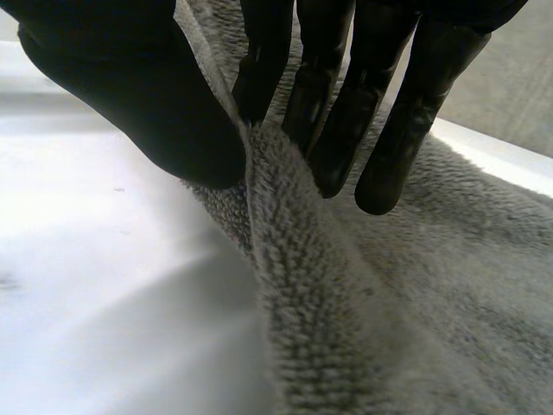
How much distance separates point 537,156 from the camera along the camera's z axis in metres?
0.514

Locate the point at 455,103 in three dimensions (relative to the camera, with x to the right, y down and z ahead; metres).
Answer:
(0.325, -0.181, 0.602)

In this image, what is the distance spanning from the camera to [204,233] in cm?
34.8

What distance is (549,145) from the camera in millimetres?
524

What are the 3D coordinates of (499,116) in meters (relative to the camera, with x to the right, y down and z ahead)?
(0.377, -0.147, 0.561)

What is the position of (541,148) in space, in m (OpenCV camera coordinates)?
(0.423, -0.089, 0.532)

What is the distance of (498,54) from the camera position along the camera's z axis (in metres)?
0.543

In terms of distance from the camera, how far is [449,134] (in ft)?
1.779

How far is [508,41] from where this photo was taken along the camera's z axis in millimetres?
531

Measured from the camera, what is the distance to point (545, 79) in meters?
0.512

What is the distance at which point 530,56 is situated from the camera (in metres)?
0.516

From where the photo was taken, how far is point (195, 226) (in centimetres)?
35.4

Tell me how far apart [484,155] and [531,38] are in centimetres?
20.6
